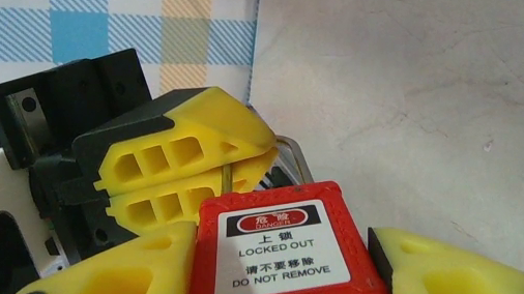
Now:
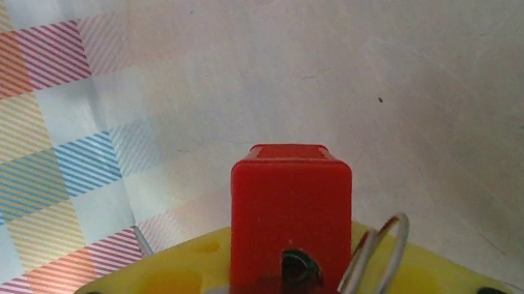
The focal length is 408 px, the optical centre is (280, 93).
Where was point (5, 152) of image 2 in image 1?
[179, 9]
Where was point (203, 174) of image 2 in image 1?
[395, 25]
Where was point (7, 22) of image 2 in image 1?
out of view
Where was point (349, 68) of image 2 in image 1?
out of view
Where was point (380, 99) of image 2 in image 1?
out of view
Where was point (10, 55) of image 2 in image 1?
out of view
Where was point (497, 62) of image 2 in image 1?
out of view
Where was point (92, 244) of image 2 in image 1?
hidden
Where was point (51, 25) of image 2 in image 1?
out of view
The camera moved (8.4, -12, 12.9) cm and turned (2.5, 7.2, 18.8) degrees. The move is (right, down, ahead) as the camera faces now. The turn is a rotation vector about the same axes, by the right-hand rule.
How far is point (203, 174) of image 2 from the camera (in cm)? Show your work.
In image 1: (395, 25)
Lens distortion: small
Corrected for the turn = (395, 25) rotated by (-2.5, -7.2, -18.8) degrees = (317, 20)
Disparity in y = 20 - 174 = -154 px
Pixels from centre = 20 - 93 = -73 px
Depth = (focal length · move down - pixels from centre · move ahead) / disparity = (408 · (-12) - (-73) · 12.9) / (-154) = (-4896 - (-941.7)) / (-154) = -3954.3 / (-154) = 25.7 cm
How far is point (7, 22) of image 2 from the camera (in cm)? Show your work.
In image 1: out of view, so can't triangulate
Estimated depth ≈ 54.4 cm
